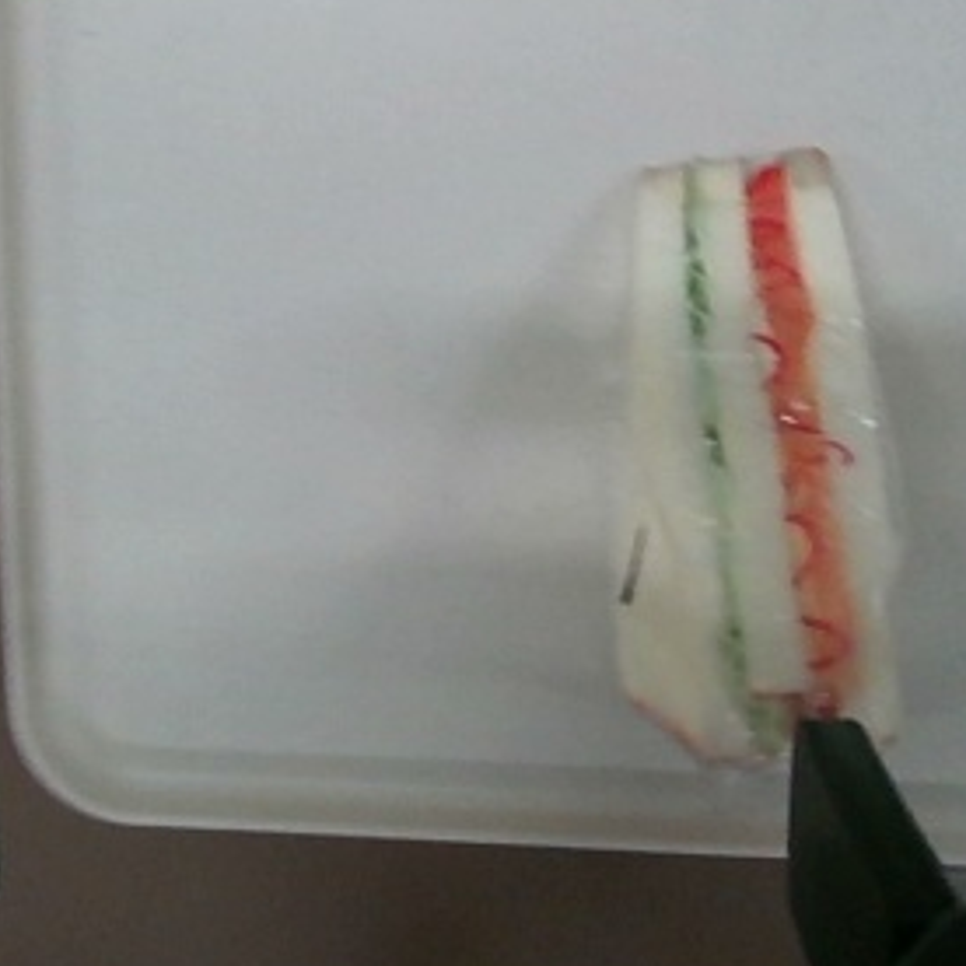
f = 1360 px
**Question:** For a two-finger grasp, how wide is the sandwich at <757, 477>?
A: 14 centimeters
B: 3 centimeters
C: 7 centimeters
D: 2 centimeters
**Answer:** C

**Question:** depth of the tray at <320, 246>
A: 36 centimeters
B: 16 centimeters
**Answer:** A

**Question:** What's your best estimate of how long the sandwich at <757, 477> is?
A: 66 centimeters
B: 15 centimeters
C: 31 centimeters
D: 141 centimeters
**Answer:** B

